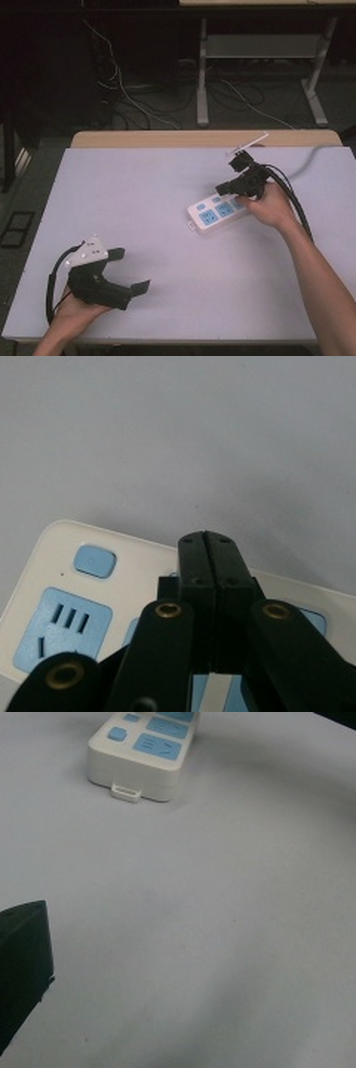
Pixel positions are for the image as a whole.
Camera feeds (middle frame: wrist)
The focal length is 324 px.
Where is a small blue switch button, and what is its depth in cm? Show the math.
Location: (95, 561)
Edges: (90, 575), (98, 548)
Size in pixels = √((98 − 90)² + (575 − 548)²) = 28 px
Actual size ≈ 1.2 cm
Distance from the camera = focal length × actual size ÷ size in pixels = 324 × 1.2 ÷ 28 = 13.9 cm
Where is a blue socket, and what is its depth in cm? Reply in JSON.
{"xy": [61, 629], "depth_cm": 13.0}
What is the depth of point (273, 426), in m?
0.178
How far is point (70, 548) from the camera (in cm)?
14.4
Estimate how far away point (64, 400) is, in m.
0.221
